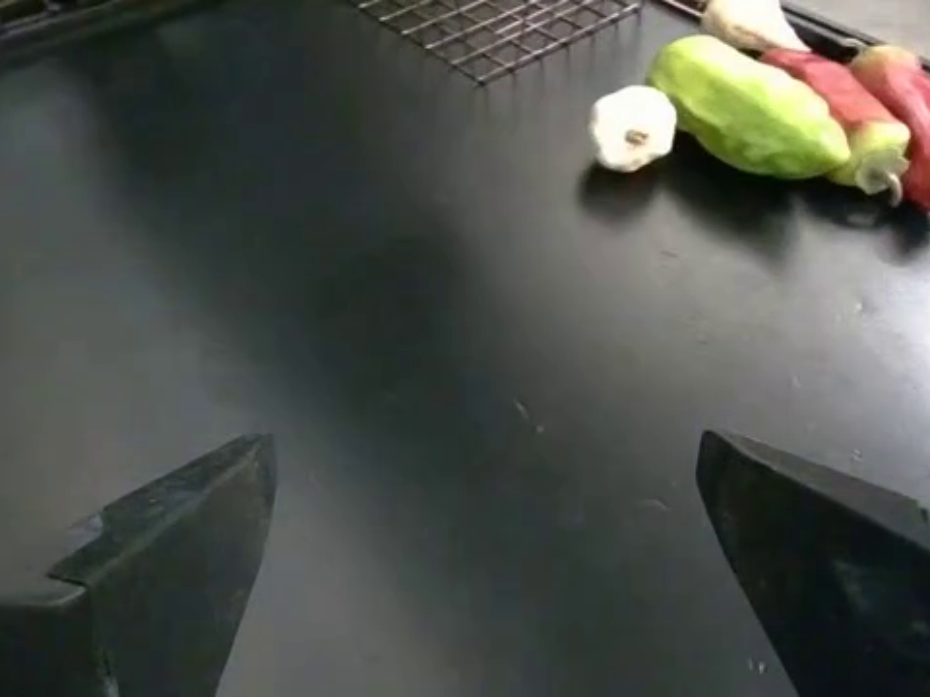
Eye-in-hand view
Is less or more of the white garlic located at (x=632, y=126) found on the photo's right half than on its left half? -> more
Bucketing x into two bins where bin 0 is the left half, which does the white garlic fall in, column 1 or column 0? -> column 1
